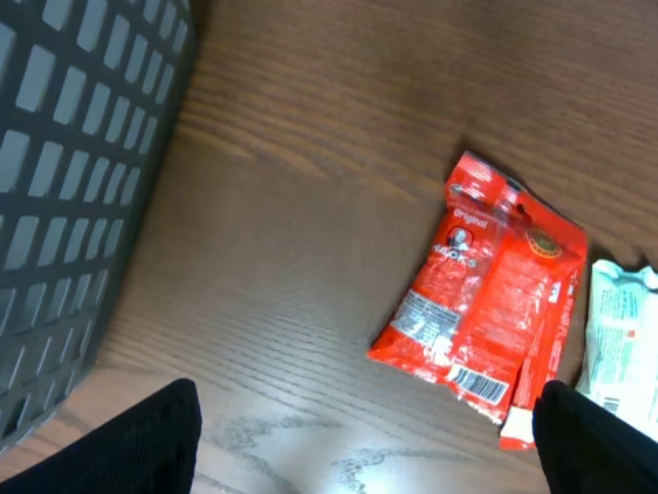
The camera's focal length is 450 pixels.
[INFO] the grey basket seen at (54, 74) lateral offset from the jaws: 5.2 inches left.
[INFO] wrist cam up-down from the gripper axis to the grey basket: 2.2 inches up.
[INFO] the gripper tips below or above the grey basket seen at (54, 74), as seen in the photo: Below.
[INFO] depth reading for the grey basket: 7.4 inches.
